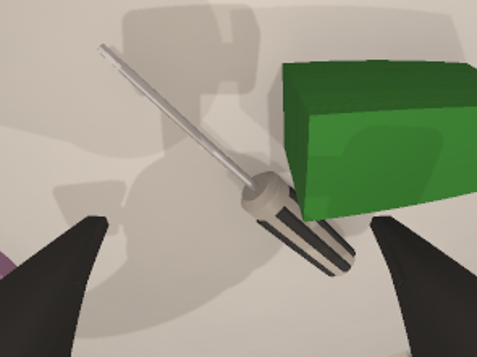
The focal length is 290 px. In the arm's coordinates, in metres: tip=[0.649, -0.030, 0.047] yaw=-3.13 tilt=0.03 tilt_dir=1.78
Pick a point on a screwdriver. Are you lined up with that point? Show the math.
Screwdriver: pixel (261, 193)
Spot straight below the gripper: (239, 166)
Offset right in the image ≈ 0.008 m
Offset up in the image ≈ 0.000 m
Image right, in the arm's axes = (cos(yaw), sin(yaw)) = (cos(-3.13), sin(-3.13)) = (-1.000, -0.012)
Image up, in the arm's axes = (-sin(yaw), cos(yaw)) = (0.012, -1.000)
Move = offset right · image right + offset up · image up = 0.008 · (-1.000, -0.012) + 0.000 · (0.012, -1.000) = (-0.008, 0.000) m
Goal = tip + move = (0.649, -0.030) + (-0.008, 0.000) = (0.641, -0.030) m
Length of the move = √((-0.008)² + 0.000²) = 0.008 m
Lined up (within 0.02 m)? 0.008 < 0.02, so yes
